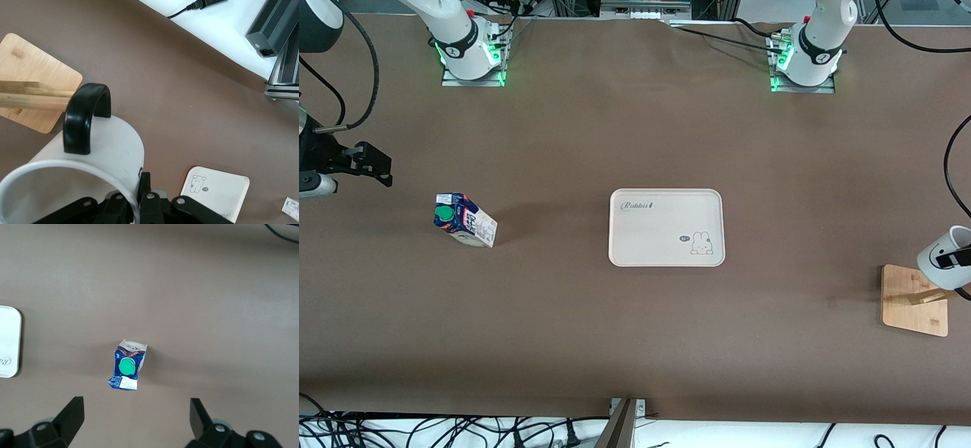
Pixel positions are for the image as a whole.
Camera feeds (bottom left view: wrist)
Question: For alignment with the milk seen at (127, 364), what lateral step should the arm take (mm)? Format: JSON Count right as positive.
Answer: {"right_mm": -32}

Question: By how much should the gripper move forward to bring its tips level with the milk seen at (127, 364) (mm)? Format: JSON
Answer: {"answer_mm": 182}

